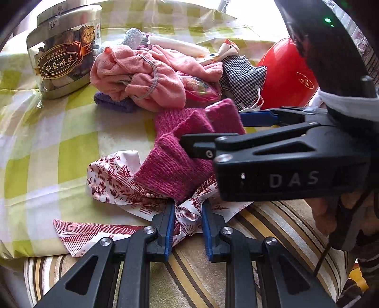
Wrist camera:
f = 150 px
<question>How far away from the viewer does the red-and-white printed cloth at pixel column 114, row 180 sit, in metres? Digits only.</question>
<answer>0.100</answer>
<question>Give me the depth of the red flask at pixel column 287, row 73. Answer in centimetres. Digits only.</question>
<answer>16.7</answer>
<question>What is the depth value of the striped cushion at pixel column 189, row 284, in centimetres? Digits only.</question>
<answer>7.7</answer>
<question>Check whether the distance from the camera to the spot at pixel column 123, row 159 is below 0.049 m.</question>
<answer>no</answer>
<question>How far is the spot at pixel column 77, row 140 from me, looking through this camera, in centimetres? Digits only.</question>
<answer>13.5</answer>
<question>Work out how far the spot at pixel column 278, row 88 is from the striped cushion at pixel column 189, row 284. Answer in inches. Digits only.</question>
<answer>11.6</answer>
